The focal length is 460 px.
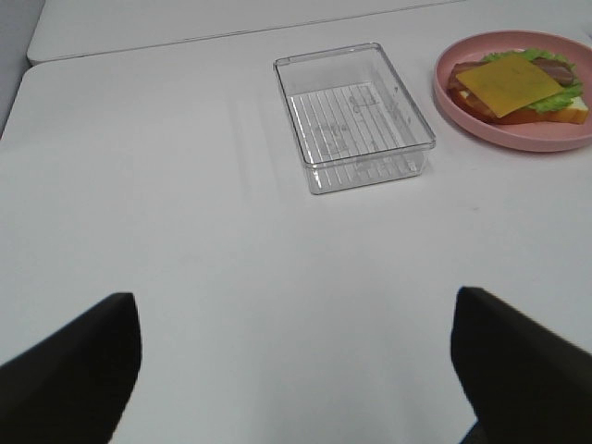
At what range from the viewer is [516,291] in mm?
390

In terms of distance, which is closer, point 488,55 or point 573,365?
point 573,365

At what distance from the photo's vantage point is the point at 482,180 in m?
0.474

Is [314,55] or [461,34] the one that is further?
[461,34]

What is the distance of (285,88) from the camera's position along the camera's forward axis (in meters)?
0.578

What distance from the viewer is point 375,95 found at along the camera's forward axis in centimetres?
57.4

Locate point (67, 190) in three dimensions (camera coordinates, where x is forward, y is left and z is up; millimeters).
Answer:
(493, 243, 12)

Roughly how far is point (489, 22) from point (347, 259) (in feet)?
1.527

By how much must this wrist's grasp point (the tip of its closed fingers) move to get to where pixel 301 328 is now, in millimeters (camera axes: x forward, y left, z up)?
(257, -6, -73)

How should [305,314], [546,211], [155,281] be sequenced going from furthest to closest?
[546,211] > [155,281] > [305,314]

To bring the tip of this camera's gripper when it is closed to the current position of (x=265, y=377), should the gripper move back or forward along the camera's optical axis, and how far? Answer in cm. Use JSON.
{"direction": "forward", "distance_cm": 23.2}

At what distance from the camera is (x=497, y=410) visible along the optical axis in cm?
10.0

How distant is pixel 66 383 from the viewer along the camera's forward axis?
85 millimetres

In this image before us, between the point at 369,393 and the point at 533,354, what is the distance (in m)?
0.280

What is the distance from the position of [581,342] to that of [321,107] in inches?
14.20

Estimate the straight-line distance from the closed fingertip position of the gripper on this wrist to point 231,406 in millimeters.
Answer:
255

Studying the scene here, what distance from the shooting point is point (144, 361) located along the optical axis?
36.7cm

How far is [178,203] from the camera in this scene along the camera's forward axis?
0.474 meters

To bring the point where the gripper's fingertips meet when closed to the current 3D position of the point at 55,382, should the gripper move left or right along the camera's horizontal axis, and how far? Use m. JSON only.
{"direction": "left", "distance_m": 0.042}

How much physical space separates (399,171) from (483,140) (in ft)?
0.376

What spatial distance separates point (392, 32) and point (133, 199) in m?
0.437

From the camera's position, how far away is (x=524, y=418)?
89 mm

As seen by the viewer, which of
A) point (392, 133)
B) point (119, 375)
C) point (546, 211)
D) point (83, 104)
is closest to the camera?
point (119, 375)

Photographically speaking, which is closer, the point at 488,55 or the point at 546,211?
the point at 546,211

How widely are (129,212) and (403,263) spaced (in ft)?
0.910

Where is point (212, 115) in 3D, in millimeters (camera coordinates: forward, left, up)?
(566, 102, 107)

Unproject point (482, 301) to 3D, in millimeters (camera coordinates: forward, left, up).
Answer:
(108, -44, -23)
